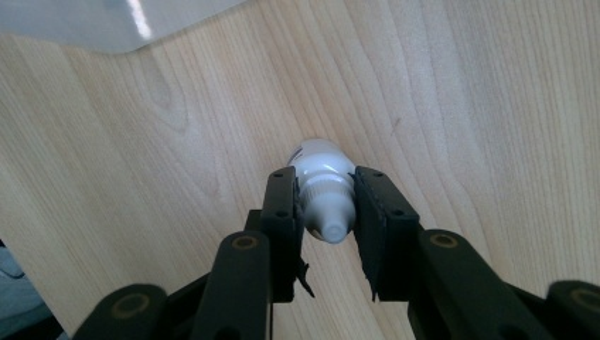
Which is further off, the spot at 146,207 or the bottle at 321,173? The spot at 146,207.
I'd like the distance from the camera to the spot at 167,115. Around 15.2 cm.
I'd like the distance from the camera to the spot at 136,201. Around 16.3 cm.
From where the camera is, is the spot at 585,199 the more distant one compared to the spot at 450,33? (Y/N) Y.
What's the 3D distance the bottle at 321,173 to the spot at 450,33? Around 10.1 cm.
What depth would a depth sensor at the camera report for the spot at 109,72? Around 14.7 cm.
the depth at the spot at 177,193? Around 16.2 cm.
